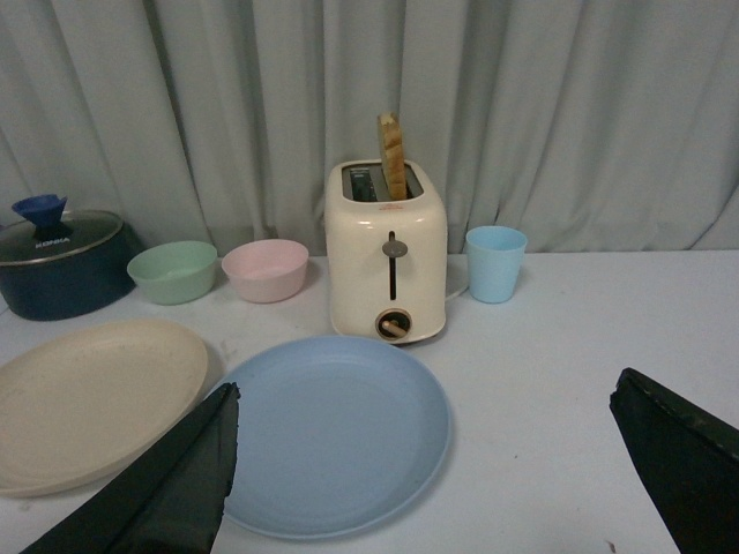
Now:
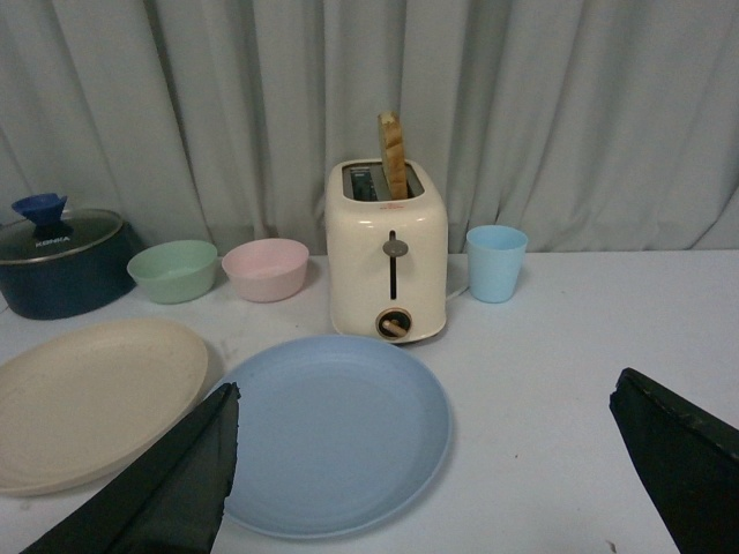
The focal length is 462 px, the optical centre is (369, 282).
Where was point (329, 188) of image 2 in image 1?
[329, 189]
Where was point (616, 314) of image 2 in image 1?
[615, 314]
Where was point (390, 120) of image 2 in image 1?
[390, 121]
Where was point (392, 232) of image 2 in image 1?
[391, 233]
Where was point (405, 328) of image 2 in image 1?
[405, 328]
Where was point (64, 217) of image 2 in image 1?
[64, 218]
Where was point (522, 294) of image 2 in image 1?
[522, 295]
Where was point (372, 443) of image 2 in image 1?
[371, 444]
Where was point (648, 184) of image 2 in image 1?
[647, 184]
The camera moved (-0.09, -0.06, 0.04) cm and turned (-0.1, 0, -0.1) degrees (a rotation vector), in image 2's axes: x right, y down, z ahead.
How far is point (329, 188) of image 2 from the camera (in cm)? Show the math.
Same point in image 1: (329, 189)
Lens distortion: small
Corrected for the turn = (329, 189) rotated by (0.1, 0, 0.1) degrees = (329, 188)
Disparity in x = 329 − 329 = 0 px, too small to triangulate
Estimated depth ≈ 53.4 cm
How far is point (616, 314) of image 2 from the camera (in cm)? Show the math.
Same point in image 1: (615, 314)
Lens distortion: small
Corrected for the turn = (615, 314) rotated by (0.1, 0, 0.1) degrees = (615, 314)
Disparity in x = 615 − 616 = -1 px, too small to triangulate
Estimated depth ≈ 57.9 cm
